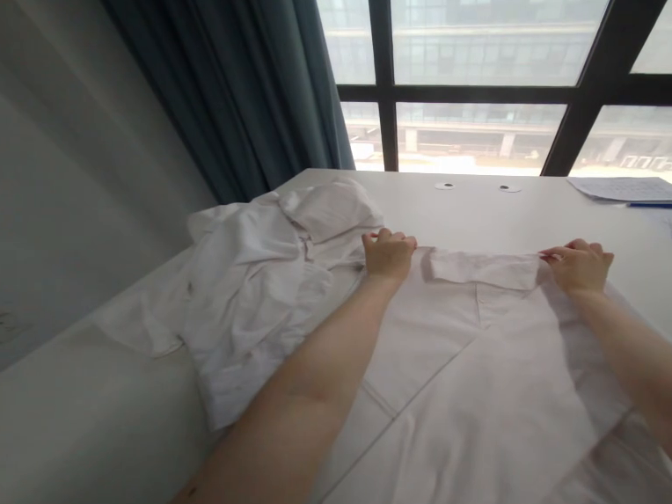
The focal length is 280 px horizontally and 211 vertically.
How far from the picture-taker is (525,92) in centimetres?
97.1

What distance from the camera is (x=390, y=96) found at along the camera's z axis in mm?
1113

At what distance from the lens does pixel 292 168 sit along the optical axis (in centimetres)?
134.4

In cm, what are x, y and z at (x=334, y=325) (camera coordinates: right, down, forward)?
(0.1, 9.5, 27.7)

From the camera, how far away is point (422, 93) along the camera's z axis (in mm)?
1190

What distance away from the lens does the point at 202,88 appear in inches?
46.84

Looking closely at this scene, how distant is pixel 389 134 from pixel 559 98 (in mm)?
723

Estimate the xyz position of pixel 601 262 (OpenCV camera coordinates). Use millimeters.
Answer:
(390, 20, 318)

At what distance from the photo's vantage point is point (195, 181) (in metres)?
1.421

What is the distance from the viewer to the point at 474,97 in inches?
44.70

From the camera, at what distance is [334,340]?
0.258m

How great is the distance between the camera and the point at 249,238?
1.601 ft

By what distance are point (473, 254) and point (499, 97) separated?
1.181m

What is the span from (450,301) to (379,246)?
0.518 feet

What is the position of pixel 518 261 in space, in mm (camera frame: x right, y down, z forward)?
(301, 22, 397)

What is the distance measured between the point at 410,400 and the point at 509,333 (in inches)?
6.56
